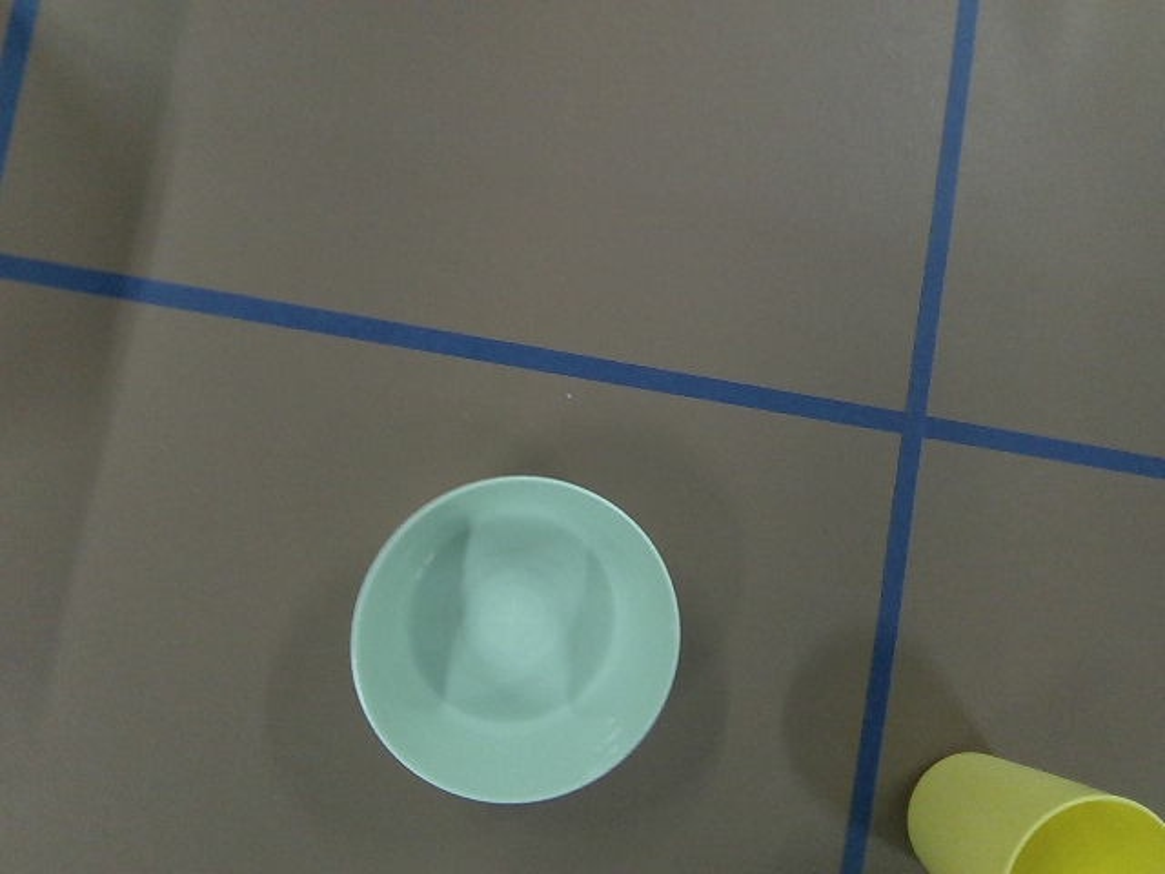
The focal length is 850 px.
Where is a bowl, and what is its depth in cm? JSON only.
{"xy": [516, 619], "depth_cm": 35.0}
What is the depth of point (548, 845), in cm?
35.0
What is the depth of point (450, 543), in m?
0.347
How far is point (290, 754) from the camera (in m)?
0.336
